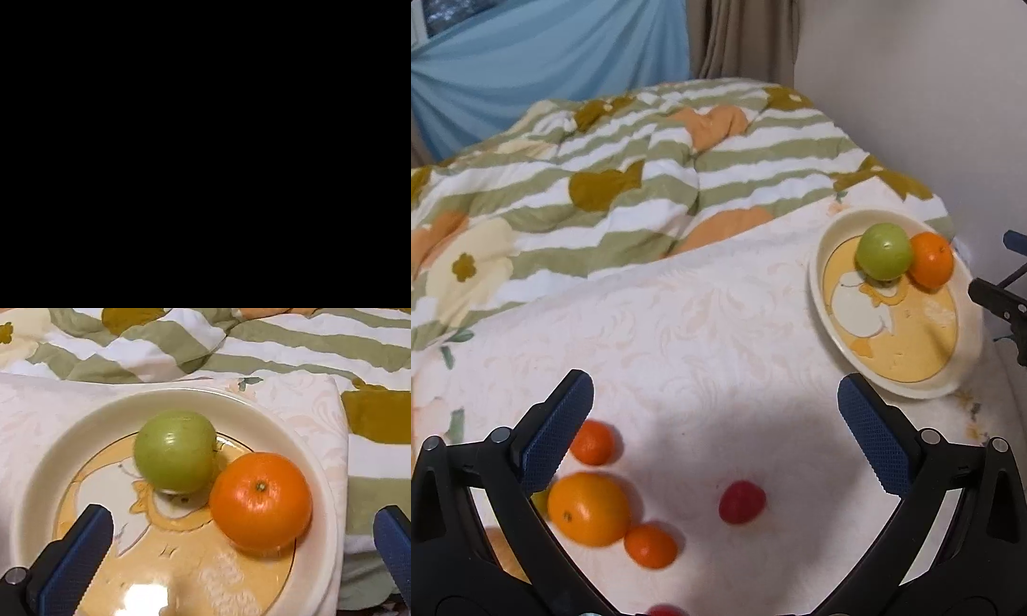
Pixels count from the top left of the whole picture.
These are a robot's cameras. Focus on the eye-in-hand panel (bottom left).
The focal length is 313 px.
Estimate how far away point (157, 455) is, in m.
0.179
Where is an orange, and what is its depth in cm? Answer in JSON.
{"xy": [261, 501], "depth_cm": 15.7}
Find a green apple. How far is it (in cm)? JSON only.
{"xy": [176, 452], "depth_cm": 17.7}
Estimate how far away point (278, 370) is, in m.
0.551
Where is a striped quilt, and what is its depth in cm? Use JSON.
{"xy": [190, 318], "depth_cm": 58.9}
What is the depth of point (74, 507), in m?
0.192
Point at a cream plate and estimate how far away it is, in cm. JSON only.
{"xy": [37, 481], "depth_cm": 17.7}
